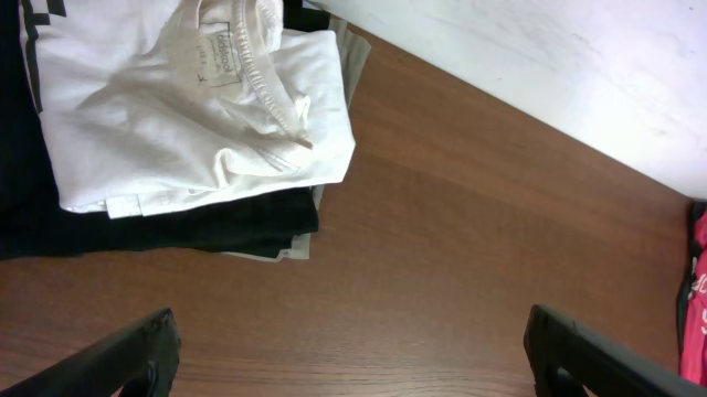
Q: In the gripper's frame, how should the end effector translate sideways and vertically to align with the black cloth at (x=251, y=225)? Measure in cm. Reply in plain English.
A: In gripper coordinates, pointing the fingers straight at the black cloth at (x=251, y=225) calls for a shift of 9cm left and 9cm down.
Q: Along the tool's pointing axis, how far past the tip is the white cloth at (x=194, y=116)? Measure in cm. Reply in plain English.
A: The white cloth at (x=194, y=116) lies ahead of the gripper tips, along the gripper axis, by 19cm.
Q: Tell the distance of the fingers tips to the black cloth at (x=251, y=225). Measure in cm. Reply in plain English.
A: The black cloth at (x=251, y=225) sits 24cm from the gripper's fingertips.
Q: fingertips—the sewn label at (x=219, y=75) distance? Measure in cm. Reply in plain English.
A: The distance separating the sewn label at (x=219, y=75) from the fingertips is 23cm.
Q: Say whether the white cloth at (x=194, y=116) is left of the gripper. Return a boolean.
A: True
